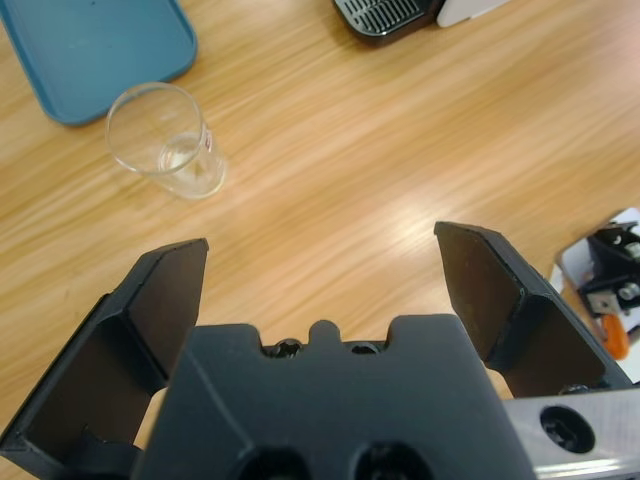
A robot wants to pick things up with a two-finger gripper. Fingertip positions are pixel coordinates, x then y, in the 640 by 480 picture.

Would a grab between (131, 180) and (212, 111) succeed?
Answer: Yes

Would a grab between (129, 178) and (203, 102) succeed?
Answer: Yes

